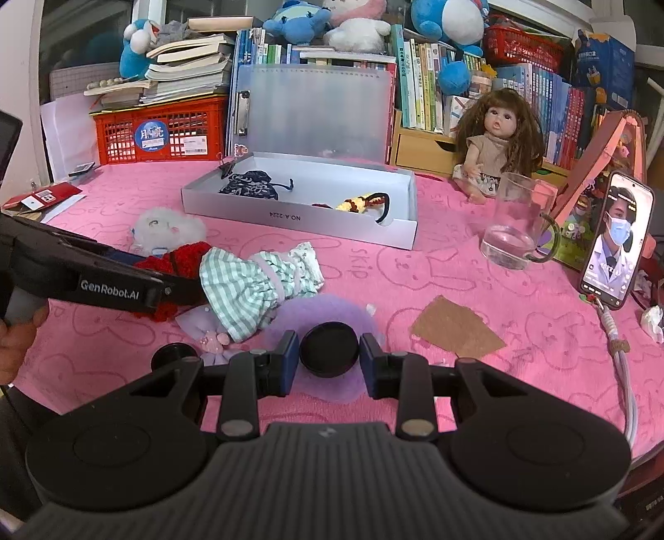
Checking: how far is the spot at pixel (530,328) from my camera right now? Roughly 23.4 cm.
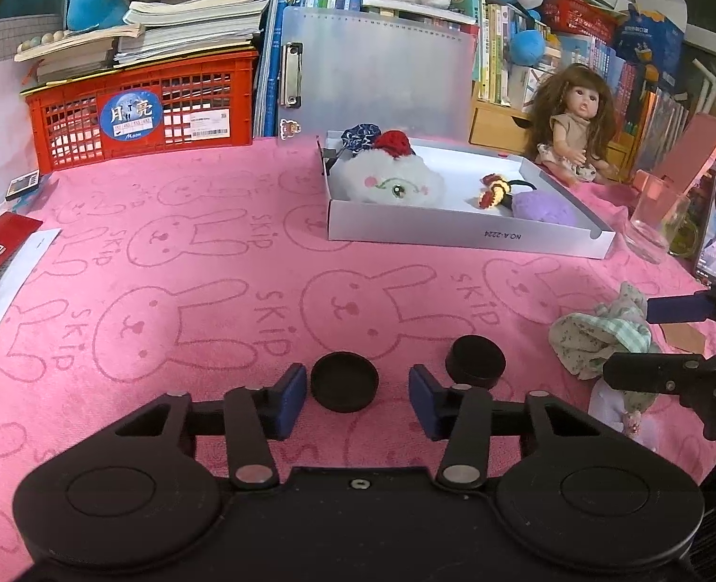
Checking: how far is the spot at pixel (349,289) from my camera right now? Roughly 22.9 cm.
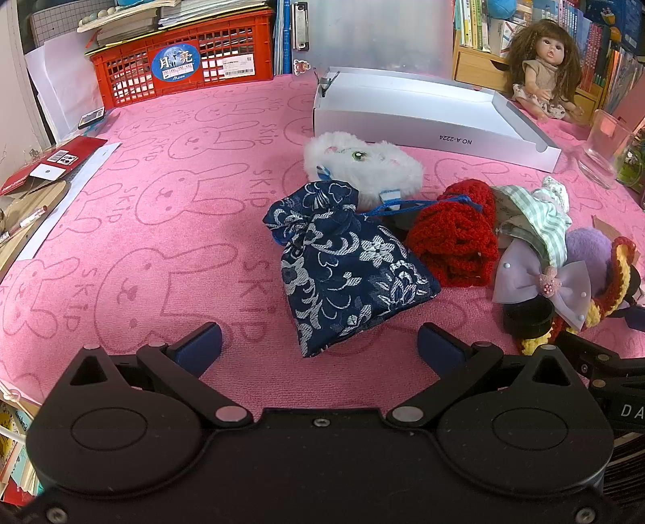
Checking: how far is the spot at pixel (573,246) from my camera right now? Roughly 15.5 cm.
